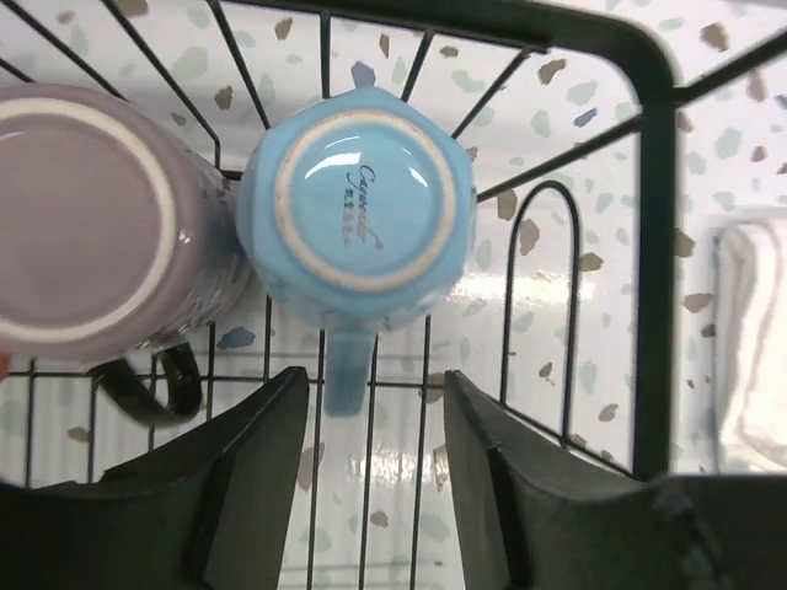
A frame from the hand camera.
Prompt: Which way must the light blue cup located at [357, 218] move to reach the dish rack located at [529, 27], left or right?
(a) right (b) left
Response: (a)

Prompt: Which direction should the gripper move sideways to line up with the tan mug located at [121, 255]?
(a) right (b) left
Response: (b)

Prompt: In the camera image, is the tan mug located at [121, 255] up or down from the dish rack located at [529, 27]?
(a) down (b) up
Response: (a)

Prompt: To drag the dish rack located at [529, 27] across to the light blue cup located at [357, 218], does it go up or down in the image?
(a) down (b) up
Response: (a)

